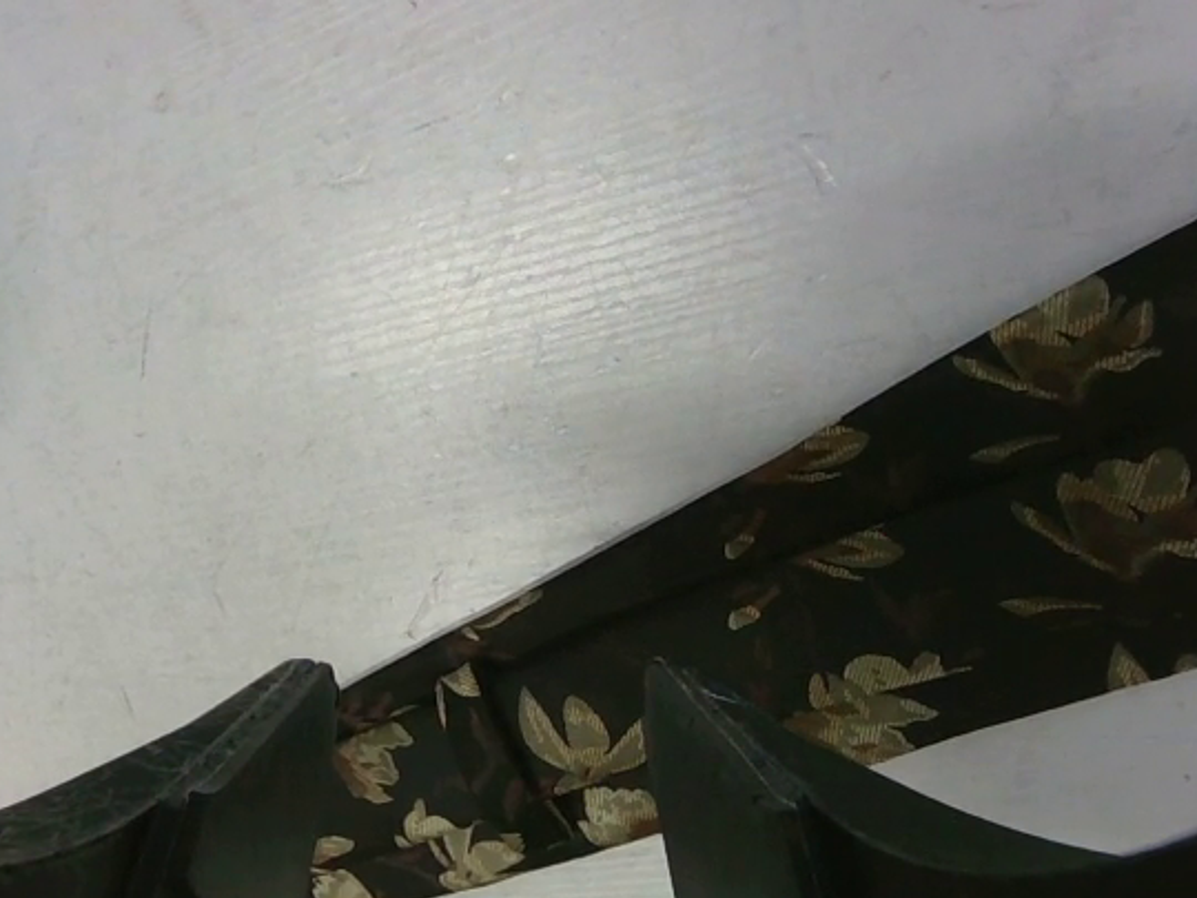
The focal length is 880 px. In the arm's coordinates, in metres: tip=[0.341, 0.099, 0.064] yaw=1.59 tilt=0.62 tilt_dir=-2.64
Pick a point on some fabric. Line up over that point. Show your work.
Fabric: pixel (976, 553)
Spot straight below the gripper: (560, 531)
Offset right in the image ≈ 0.085 m
Offset up in the image ≈ 0.006 m (as if seen from straight overhead; perspective puts the point's pixel below the landing spot)
Image right, in the arm's axes = (cos(yaw), sin(yaw)) = (cos(1.59), sin(1.59)) = (-0.019, 1.000)
Image up, in the arm's axes = (-sin(yaw), cos(yaw)) = (-1.000, -0.019)
Move = offset right * image right + offset up * image up = 0.085 * (-0.019, 1.000) + 0.006 * (-1.000, -0.019) = (-0.008, 0.085) m
Target = tip + move = (0.341, 0.099) + (-0.008, 0.085) = (0.333, 0.184) m
Length of the move = sqrt((-0.008)^2 + 0.085^2) = 0.085 m
Lined up to begin with (within 0.02 m)? 0.085 >= 0.02, so no
